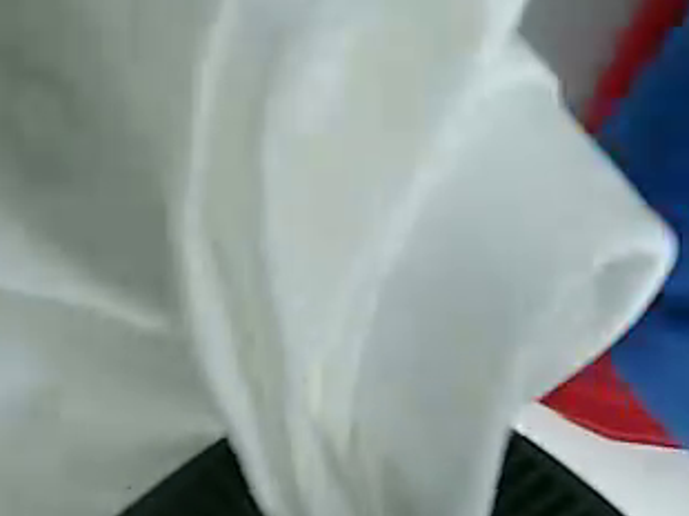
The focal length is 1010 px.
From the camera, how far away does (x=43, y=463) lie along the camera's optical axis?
0.17 metres

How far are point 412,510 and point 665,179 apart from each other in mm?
51

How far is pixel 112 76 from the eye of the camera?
14.9 cm

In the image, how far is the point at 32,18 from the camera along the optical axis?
151 mm

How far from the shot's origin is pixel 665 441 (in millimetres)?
166

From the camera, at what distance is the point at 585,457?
0.636ft

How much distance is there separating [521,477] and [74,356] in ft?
0.28

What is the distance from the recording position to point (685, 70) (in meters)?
0.13

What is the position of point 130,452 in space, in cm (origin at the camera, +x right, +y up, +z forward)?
(-3.6, -3.2, 17.1)

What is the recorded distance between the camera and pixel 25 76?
154 mm

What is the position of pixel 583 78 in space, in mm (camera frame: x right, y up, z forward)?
(40, 30, 165)

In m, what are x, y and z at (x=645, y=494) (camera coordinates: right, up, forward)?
(0.060, -0.047, 0.197)

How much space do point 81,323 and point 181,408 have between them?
2.1cm

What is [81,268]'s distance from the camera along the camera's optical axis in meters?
0.16

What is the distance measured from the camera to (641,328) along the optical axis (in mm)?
126
